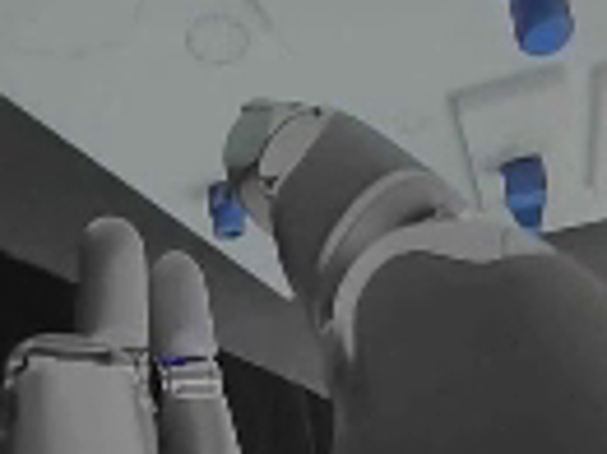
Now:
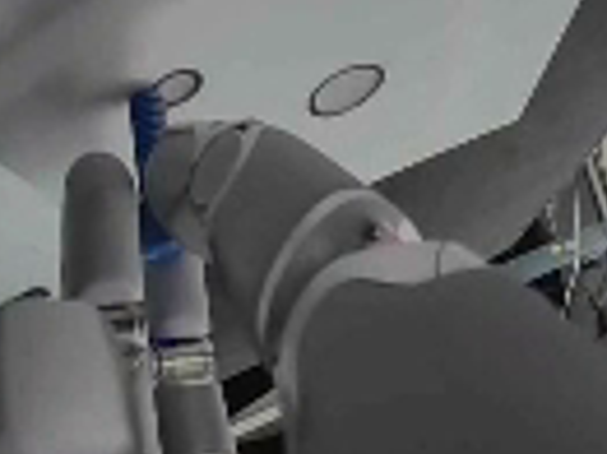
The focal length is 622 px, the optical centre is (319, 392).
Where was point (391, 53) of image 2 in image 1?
out of view
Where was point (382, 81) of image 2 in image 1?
out of view
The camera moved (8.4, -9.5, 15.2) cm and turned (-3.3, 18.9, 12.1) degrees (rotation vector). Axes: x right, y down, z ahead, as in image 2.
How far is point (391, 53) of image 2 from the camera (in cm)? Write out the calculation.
Same point in image 1: out of view, so can't triangulate
Depth ≈ 15.2 cm
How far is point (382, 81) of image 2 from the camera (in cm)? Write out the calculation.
Same point in image 1: out of view, so can't triangulate
Depth ≈ 16.4 cm
